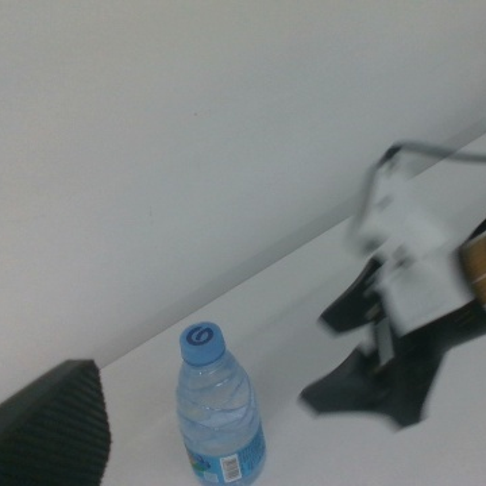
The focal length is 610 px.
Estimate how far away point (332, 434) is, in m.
0.56
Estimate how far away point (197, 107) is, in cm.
62.7
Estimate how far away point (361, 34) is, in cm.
73.2
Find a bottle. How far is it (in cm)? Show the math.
Location: (218, 407)
Edge pixels: (178, 413), (255, 397)
Apparent size = √((255 - 178)² + (413 - 397)²) = 79 px
Actual size ≈ 5.9 cm
Distance = focal length · actual size / apparent size = 610 · 5.9 / 79 = 45.6 cm
